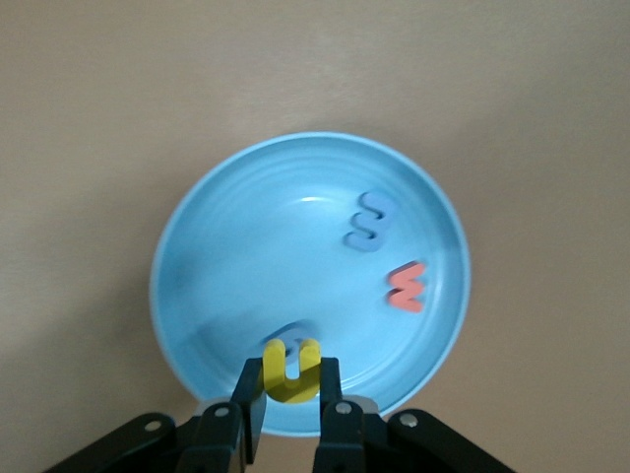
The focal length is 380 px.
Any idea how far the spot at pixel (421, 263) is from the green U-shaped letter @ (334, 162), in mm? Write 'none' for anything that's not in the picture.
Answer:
none
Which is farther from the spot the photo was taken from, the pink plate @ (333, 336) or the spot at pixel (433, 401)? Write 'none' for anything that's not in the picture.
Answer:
none
Which lies at a shorter distance from the camera: the yellow letter @ (292, 391) or the spot at pixel (385, 76)? Write 'none' for anything that's not in the picture.
Answer:
the yellow letter @ (292, 391)
Find a blue plate and give the pixel. Write 'none' for anything that's not in the picture.
Answer:
(221, 277)
From the camera, how far is the spot at pixel (327, 317), in mm?
Answer:
around 259 millimeters
